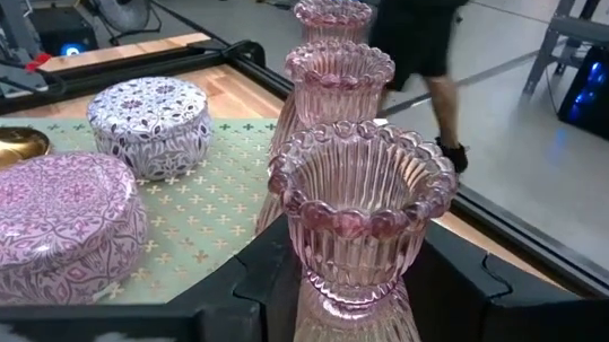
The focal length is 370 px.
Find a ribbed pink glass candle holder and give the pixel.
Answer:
[359, 236]

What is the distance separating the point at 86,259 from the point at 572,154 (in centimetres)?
267.3

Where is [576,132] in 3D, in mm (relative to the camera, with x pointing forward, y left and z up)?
(2373, -1836, 259)

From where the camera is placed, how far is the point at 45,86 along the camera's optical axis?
1.741ft

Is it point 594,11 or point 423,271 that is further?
point 594,11

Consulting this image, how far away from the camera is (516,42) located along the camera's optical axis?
140.43 inches

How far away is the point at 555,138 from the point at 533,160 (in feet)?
1.222

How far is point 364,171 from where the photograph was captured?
94mm

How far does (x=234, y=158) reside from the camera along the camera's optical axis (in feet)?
0.749

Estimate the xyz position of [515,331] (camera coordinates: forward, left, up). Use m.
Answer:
(0.052, -0.031, -0.023)

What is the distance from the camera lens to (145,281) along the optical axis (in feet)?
0.517

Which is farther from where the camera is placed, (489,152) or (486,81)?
(486,81)

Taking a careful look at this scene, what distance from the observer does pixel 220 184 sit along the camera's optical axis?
0.685ft

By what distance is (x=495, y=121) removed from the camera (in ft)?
7.953

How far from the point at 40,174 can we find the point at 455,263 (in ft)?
0.513

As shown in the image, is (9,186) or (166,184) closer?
(9,186)

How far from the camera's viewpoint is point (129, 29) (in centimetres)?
301.0

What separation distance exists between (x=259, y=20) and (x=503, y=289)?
12.774 ft
